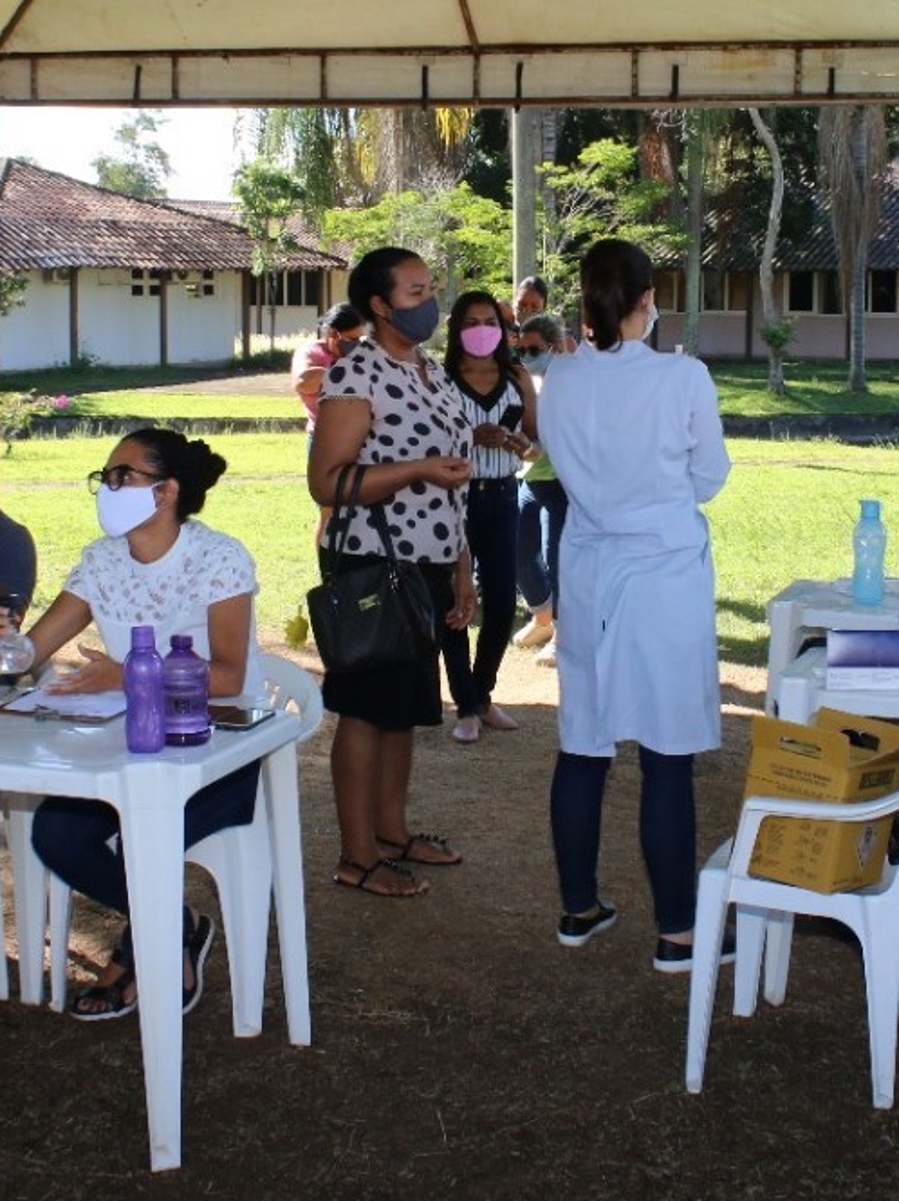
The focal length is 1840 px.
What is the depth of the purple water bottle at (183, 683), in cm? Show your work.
Edges: (182, 634), (189, 746)
Real size ≈ 22.8 cm
Apparent size = sqrt((189 - 182)^2 + (746 - 634)^2) = 112 px
Depth = focal length * real size / apparent size = 1840 * 22.8 / 112 = 374.6 cm
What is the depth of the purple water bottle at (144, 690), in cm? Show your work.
Edges: (140, 625), (146, 754)
Real size ≈ 25.7 cm
Apparent size = sqrt((146 - 140)^2 + (754 - 625)^2) = 129 px
Depth = focal length * real size / apparent size = 1840 * 25.7 / 129 = 366.6 cm
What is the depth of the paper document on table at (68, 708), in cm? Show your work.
Edges: (0, 705), (125, 710)
Real size ≈ 28.1 cm
Apparent size = sqrt((125 - 0)^2 + (710 - 705)^2) = 125 px
Depth = focal length * real size / apparent size = 1840 * 28.1 / 125 = 413.6 cm
